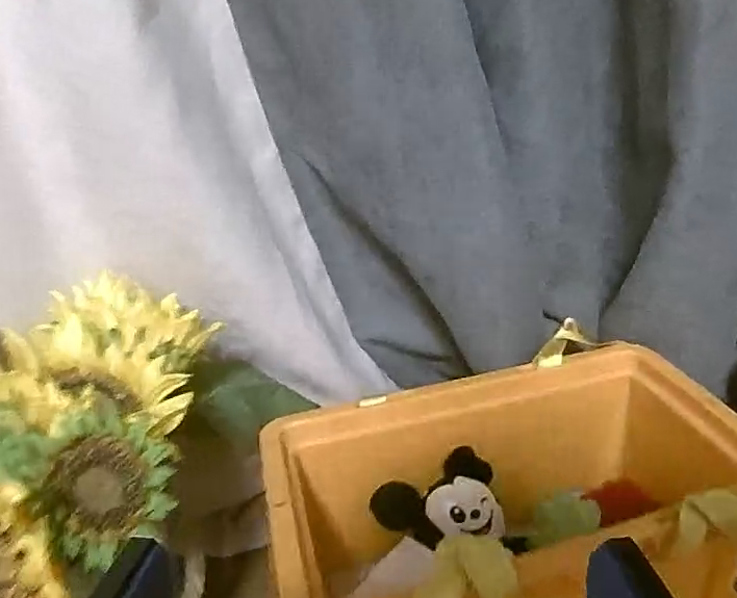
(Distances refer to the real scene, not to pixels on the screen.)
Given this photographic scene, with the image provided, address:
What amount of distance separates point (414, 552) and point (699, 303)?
0.889 feet

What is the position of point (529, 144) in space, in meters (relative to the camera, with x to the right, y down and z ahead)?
(0.104, -0.103, 0.402)

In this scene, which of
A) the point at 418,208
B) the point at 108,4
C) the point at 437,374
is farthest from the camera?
the point at 437,374

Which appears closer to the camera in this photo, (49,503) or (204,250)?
(49,503)

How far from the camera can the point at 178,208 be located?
0.38 meters

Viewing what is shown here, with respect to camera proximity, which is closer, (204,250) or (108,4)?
(108,4)

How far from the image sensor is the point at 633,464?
45.6cm

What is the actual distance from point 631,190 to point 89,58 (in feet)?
1.27

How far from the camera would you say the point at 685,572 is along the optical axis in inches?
12.18

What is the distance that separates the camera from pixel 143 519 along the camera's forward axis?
0.24m

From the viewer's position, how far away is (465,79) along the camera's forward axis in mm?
363

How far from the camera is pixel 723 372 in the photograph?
0.48m

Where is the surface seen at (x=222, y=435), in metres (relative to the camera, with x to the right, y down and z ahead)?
(-0.092, 0.084, 0.389)

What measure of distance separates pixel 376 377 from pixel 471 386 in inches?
4.03

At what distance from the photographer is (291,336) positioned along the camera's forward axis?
0.44 meters

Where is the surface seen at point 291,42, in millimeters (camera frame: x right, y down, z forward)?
(-50, -169, 395)

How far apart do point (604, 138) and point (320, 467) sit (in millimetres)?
333

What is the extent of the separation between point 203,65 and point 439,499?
33.1cm

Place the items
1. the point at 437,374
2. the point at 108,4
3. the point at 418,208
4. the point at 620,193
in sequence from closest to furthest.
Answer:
the point at 108,4
the point at 418,208
the point at 620,193
the point at 437,374

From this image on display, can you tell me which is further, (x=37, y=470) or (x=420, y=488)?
(x=420, y=488)

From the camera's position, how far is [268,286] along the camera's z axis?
0.42 m

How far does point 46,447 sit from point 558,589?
0.802ft

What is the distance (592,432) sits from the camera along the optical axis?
459mm
